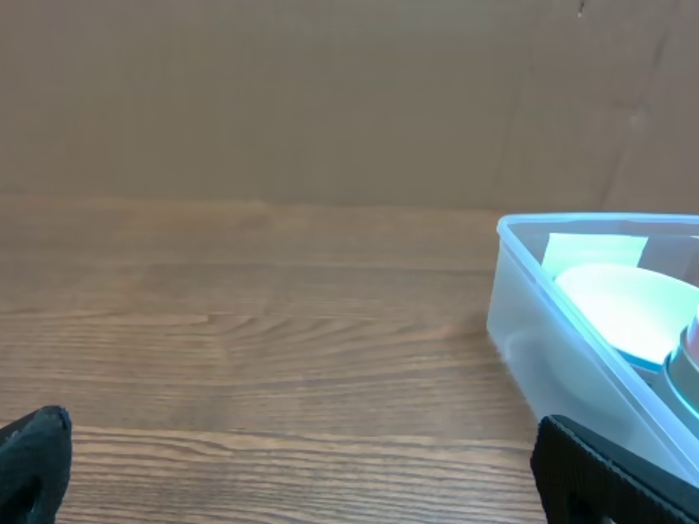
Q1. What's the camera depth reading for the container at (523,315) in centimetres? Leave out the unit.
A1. 33.5

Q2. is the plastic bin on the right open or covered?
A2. It's open at the top.

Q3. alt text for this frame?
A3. A translucent plastic bin with a few items inside sits on a wood-grain surface, with black gripper fingers at the bottom edge.

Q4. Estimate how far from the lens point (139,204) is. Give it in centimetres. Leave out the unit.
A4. 58.6

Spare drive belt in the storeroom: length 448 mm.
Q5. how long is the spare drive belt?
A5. The spare drive belt is 448 mm long.

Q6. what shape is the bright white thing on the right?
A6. round, looks oval from this angle

